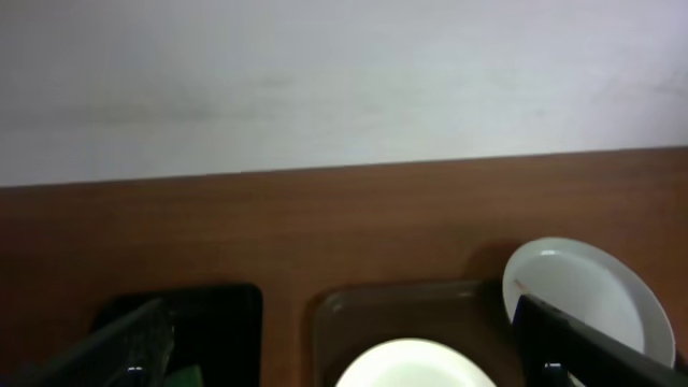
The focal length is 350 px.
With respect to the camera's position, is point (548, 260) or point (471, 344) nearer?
point (471, 344)

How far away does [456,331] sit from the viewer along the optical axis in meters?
0.416

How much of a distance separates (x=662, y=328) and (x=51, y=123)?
852 millimetres

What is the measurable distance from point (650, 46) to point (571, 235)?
12.55 inches

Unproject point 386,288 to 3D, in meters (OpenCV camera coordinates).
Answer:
(0.055, 0.123, 0.455)

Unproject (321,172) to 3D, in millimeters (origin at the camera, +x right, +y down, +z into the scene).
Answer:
(-40, -38, 625)

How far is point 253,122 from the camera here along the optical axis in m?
0.550

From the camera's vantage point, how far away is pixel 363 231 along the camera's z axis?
528mm

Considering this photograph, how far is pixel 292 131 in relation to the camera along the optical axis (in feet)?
1.871

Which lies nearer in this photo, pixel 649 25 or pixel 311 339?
pixel 311 339

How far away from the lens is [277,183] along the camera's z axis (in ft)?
1.982

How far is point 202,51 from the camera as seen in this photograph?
0.465 m

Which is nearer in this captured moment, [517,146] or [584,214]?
[584,214]

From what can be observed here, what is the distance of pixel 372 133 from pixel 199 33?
29.4 cm

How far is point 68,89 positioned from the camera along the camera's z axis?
18.99 inches

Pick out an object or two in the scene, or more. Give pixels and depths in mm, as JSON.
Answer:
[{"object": "smaller black tray", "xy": [220, 312], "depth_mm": 433}]

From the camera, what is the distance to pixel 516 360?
392 mm

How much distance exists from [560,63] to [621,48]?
3.70 inches
